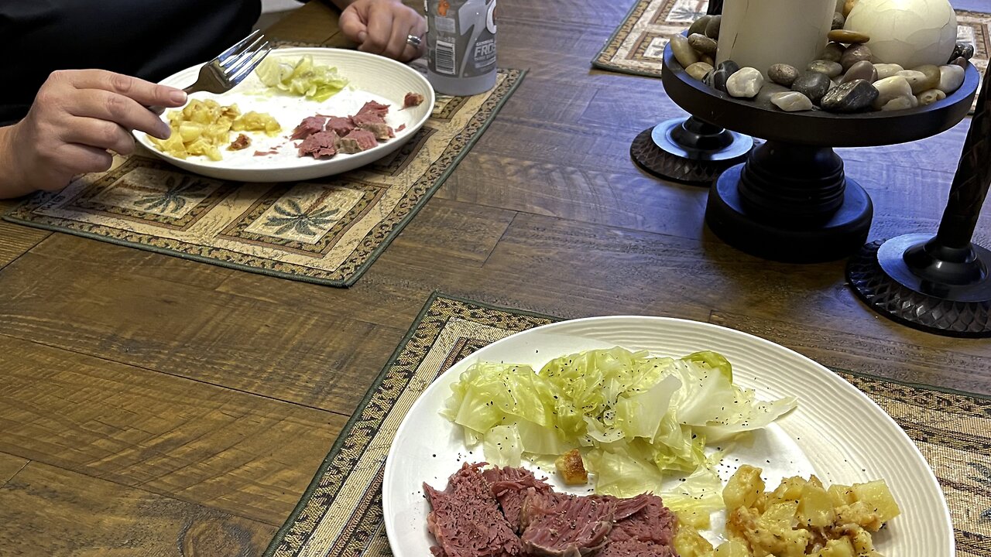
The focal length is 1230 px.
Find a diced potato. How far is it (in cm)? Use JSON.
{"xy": [209, 128], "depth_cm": 98.3}
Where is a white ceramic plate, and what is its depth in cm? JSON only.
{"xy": [298, 108], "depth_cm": 104.0}
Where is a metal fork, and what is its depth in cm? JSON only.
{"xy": [229, 66], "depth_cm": 98.9}
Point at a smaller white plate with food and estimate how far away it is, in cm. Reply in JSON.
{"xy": [296, 116], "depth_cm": 103.0}
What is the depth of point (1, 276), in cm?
85.8
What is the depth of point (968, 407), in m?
0.750
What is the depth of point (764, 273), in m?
0.861
